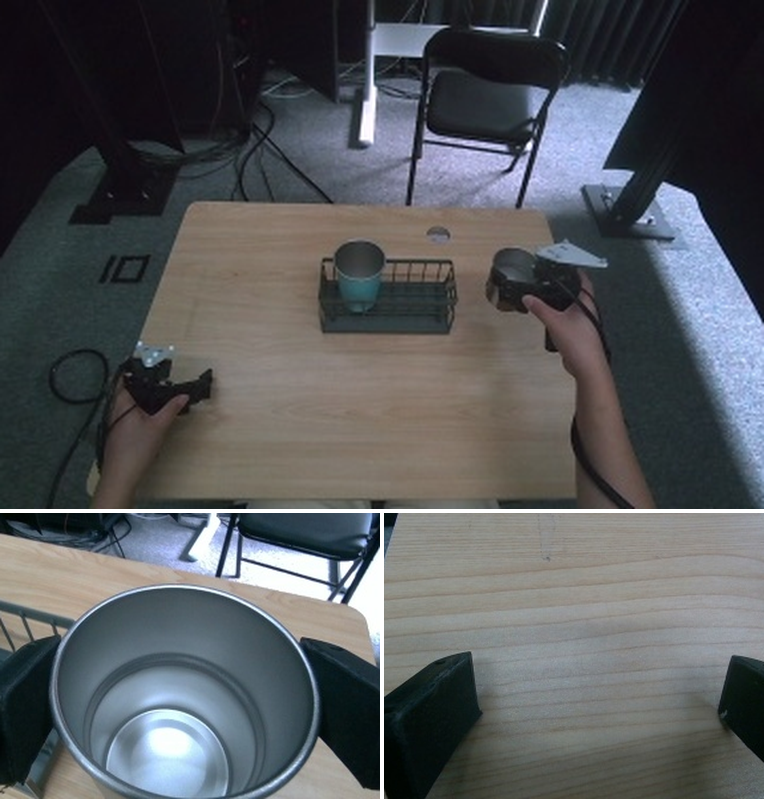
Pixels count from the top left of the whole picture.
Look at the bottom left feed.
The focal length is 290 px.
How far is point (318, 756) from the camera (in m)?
0.23
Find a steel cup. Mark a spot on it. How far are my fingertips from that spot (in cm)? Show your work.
Where the fingertips would meet: pixel (171, 656), depth ≈ 11.2 cm
Steel cup: pixel (186, 694), depth ≈ 12.9 cm
Ahead = object depth − fingertip depth = 12.9 − 11.2 = 1.7 cm
Right of the fingertips ≈ 0.8 cm
Down from the fingertips ≈ 1.8 cm
Distance = √(ahead² + right² + down²) = √(1.7² + 0.8² + 1.8²) = 2.6 cm
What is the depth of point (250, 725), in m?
0.11
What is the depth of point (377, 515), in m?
1.34
